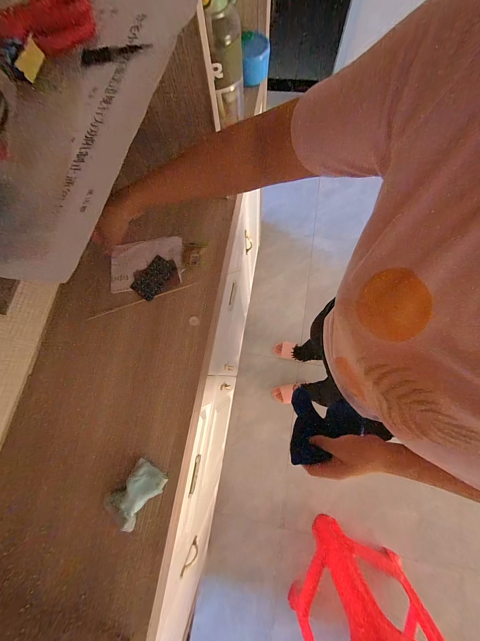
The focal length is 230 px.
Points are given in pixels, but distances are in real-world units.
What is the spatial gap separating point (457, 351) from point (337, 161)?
0.679 ft

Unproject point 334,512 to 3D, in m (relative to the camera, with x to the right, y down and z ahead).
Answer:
(0.495, 1.005, 1.205)

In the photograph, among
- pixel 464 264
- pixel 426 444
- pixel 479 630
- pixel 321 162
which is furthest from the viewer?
pixel 479 630

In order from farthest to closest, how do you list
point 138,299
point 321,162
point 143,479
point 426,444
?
point 138,299
point 143,479
point 321,162
point 426,444

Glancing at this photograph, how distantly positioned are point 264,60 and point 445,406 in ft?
2.50

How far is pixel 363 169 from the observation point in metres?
0.24

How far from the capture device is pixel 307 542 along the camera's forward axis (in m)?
1.23

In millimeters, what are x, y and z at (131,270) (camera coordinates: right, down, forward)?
(-220, -102, 465)

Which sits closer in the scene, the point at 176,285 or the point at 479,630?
the point at 176,285

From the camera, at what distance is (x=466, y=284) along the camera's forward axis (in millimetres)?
158

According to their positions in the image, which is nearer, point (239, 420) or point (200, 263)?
point (200, 263)

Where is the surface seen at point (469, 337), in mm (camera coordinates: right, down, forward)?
(165, 12, 165)

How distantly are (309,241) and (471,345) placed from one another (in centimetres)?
148.2

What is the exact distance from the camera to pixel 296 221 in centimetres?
145.4

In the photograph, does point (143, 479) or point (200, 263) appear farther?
point (200, 263)

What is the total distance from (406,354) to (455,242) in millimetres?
96

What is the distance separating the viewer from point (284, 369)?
1446 millimetres

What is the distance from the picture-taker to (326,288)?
155.3 cm

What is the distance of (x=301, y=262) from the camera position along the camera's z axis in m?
1.55

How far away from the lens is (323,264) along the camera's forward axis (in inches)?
60.91

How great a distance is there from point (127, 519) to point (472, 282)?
0.50 metres

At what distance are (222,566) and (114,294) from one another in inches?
57.75

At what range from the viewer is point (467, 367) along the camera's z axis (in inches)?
6.64
